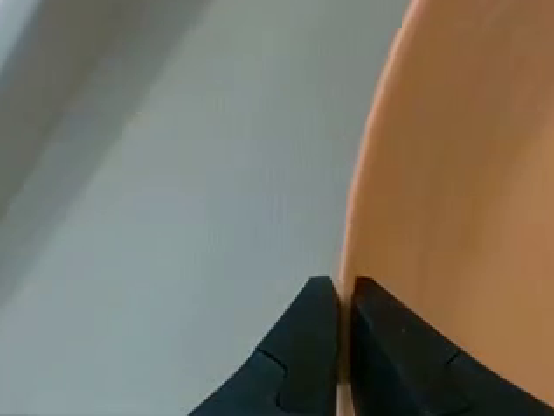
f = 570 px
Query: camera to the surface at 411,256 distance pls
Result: Depth: 12.0 cm.
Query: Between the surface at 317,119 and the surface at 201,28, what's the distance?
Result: I get 4.0 cm.
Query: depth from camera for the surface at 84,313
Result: Maybe 18.1 cm.
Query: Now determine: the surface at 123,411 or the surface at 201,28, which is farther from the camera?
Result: The surface at 123,411 is more distant.
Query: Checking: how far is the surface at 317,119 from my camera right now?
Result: About 15.8 cm from the camera.
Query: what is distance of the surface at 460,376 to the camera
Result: It's roughly 6.7 cm from the lens.
